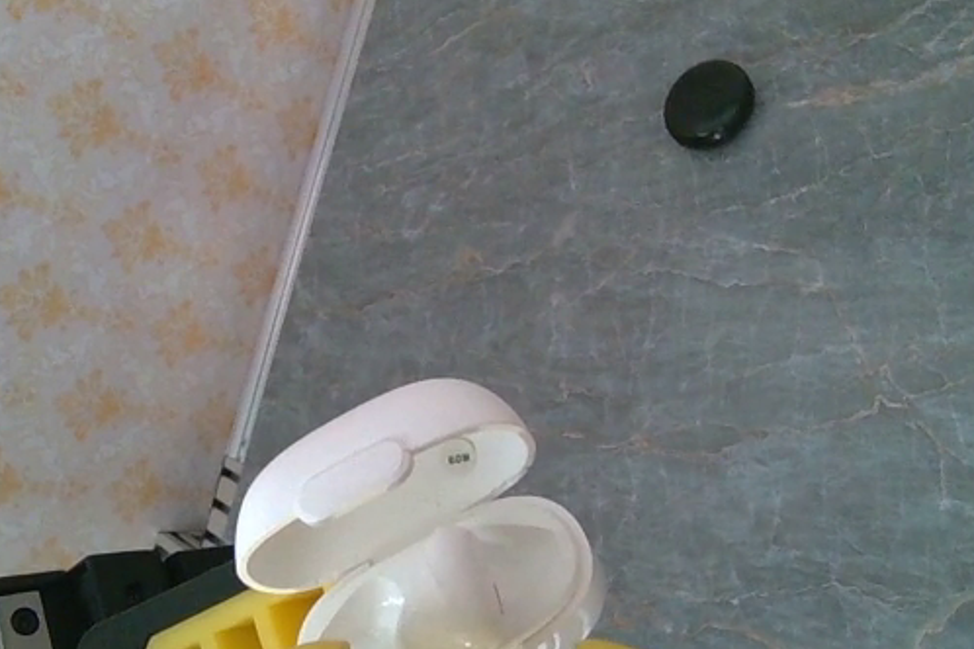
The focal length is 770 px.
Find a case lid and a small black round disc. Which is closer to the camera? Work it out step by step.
Case lid: at (433, 448), depth ≈ 10.4 cm
Small black round disc: at (710, 102), depth ≈ 41.8 cm
Comparison: 10.4 < 41.8
Closer: case lid
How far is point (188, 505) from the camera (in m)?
0.721
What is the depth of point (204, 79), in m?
0.626
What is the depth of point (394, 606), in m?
0.111
